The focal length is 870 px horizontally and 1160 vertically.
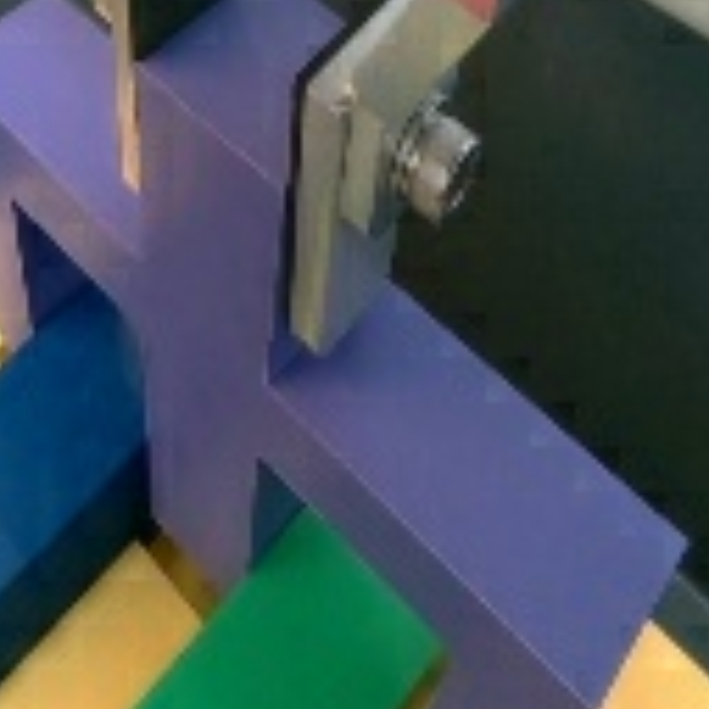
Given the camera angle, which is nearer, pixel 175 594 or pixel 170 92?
pixel 170 92

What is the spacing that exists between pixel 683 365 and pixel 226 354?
0.180m

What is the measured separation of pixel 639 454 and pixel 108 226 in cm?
20.0

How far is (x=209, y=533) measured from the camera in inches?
7.46

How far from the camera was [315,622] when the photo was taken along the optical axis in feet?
0.599

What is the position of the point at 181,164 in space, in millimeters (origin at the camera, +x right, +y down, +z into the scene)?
(-27, -23, 136)

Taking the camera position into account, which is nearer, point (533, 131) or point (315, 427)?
point (315, 427)

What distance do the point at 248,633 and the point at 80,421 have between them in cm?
5.5

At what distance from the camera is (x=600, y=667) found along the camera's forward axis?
134mm

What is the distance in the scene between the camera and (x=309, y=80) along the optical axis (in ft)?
0.374

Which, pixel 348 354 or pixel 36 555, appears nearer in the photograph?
pixel 348 354

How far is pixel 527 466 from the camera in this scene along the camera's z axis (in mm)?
150

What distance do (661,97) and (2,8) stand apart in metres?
0.285

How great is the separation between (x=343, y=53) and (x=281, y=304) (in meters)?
0.034

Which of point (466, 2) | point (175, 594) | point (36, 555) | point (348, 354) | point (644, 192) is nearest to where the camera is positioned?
point (466, 2)

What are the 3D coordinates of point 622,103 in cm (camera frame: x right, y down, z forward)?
(7.7, -5.5, 27.5)

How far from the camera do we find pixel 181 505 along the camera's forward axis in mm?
192

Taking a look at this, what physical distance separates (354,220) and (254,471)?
57 millimetres

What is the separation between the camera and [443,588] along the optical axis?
0.140 meters

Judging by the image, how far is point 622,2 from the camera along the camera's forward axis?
10.50 inches

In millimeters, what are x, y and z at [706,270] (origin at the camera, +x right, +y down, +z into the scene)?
(100, -18, 273)

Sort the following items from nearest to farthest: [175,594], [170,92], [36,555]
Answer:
[170,92] → [36,555] → [175,594]

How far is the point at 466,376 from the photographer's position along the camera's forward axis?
15.7 cm
